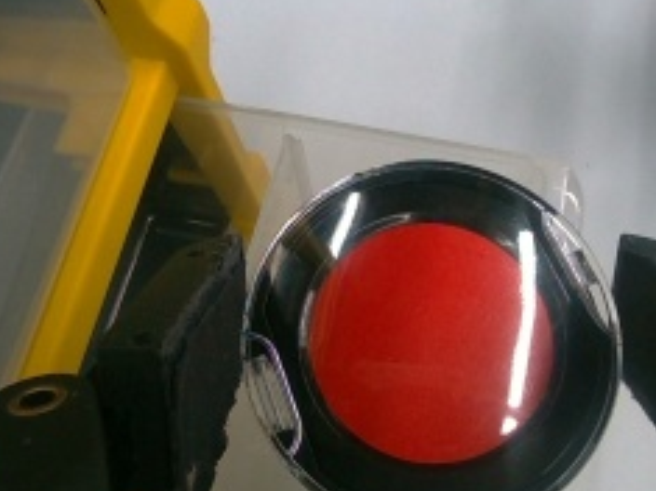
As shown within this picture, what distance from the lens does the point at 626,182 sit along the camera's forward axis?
0.846ft

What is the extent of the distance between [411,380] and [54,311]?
0.083 m

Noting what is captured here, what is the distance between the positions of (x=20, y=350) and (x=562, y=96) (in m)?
0.248

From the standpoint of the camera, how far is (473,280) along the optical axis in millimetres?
89

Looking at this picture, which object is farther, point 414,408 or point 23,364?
point 23,364

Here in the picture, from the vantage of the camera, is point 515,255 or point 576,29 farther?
point 576,29

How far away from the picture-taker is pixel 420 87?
0.292 metres

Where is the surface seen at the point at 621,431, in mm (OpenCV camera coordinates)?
(111, 70, 221)

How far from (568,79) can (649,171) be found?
0.059 m

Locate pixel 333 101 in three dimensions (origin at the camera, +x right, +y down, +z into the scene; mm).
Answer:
(3, -70, 294)

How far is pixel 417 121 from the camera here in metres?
0.284

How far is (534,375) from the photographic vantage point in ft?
0.281

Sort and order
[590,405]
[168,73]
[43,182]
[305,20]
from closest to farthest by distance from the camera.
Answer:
1. [590,405]
2. [43,182]
3. [168,73]
4. [305,20]

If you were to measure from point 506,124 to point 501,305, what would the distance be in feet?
0.687

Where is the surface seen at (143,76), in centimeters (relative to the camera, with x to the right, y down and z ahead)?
(-4.5, -4.2, 15.3)

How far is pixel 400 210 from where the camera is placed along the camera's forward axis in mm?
94

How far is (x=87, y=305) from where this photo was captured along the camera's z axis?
13.9 centimetres

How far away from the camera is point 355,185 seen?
95 millimetres

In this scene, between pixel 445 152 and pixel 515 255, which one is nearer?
pixel 515 255

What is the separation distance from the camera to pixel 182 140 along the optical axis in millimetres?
187

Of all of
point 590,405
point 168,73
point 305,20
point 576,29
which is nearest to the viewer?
point 590,405

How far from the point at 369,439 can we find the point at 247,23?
0.278 meters

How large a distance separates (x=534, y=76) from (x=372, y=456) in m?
0.246
